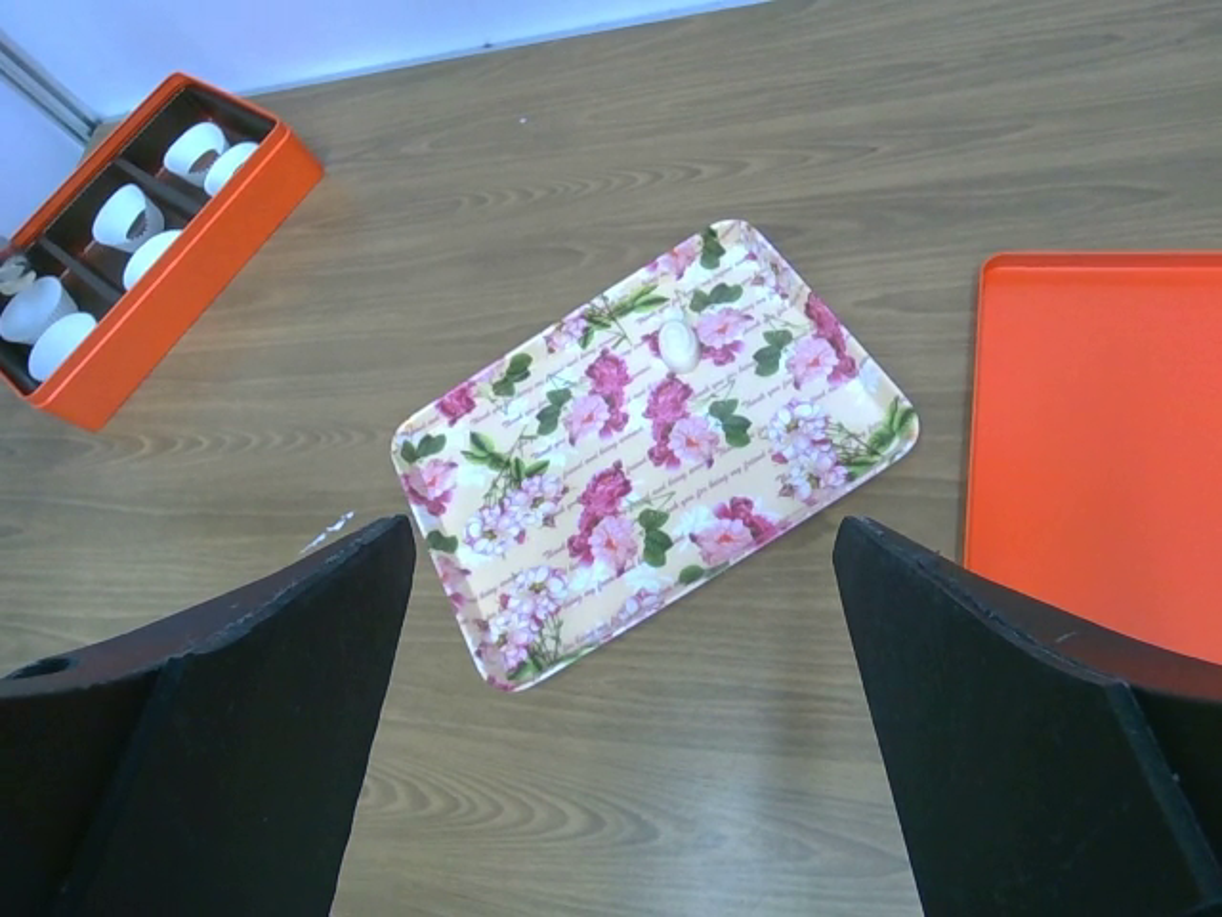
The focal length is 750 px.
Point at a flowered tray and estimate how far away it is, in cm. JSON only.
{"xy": [631, 478], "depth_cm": 47.2}
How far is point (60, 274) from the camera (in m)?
0.72
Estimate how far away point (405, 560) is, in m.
0.14
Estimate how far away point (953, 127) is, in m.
0.51
